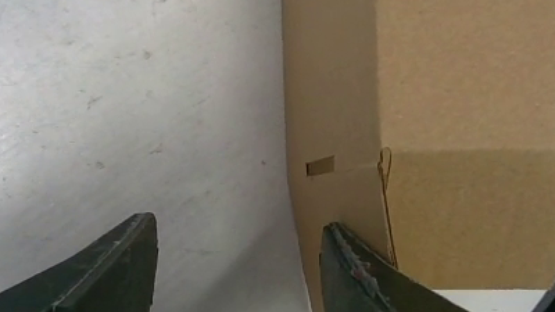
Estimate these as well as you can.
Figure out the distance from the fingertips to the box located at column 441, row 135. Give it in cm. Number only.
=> 6.2
